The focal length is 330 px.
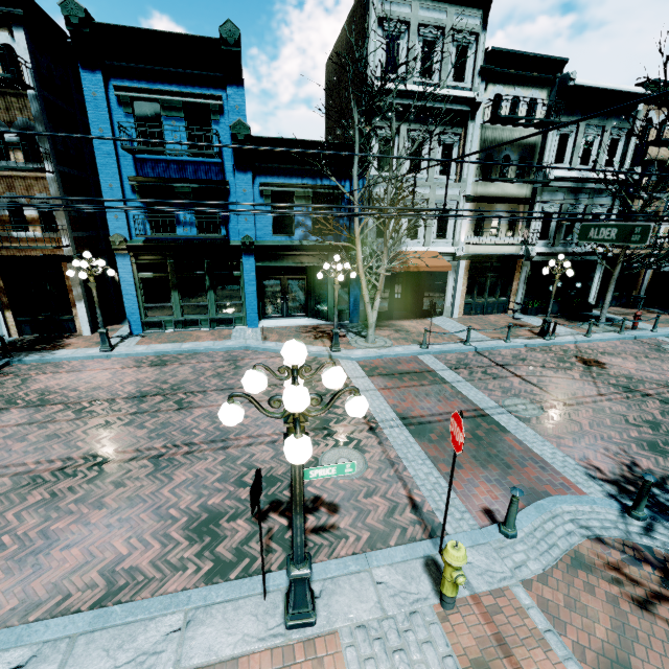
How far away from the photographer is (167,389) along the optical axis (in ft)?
33.7

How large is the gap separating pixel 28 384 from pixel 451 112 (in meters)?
19.7

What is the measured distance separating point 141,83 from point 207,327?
963 cm

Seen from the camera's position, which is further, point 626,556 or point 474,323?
point 474,323

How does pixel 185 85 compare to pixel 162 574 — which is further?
pixel 185 85

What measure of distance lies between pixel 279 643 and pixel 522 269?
19564mm

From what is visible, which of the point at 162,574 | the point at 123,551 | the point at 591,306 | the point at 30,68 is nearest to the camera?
the point at 162,574

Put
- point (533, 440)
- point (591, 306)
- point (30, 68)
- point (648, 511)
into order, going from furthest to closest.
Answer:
point (591, 306), point (30, 68), point (533, 440), point (648, 511)

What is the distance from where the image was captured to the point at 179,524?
5.70 m

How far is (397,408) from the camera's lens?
9.41 meters

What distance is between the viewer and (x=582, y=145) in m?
17.2

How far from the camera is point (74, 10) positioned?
424 inches

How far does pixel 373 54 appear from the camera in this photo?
13820mm

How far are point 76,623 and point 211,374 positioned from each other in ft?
24.8

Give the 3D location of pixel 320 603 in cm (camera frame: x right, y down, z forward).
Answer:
(-19, 355, 441)

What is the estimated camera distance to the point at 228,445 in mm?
7723

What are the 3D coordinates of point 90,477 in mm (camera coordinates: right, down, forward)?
(-4894, 2861, 6707)

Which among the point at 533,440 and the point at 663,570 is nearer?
the point at 663,570

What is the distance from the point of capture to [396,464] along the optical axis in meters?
7.21

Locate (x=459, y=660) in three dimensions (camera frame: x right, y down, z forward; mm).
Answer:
(1451, 3782, 3885)

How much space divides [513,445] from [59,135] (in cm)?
943

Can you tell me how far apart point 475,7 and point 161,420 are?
20157 mm

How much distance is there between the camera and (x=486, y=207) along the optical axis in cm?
1727
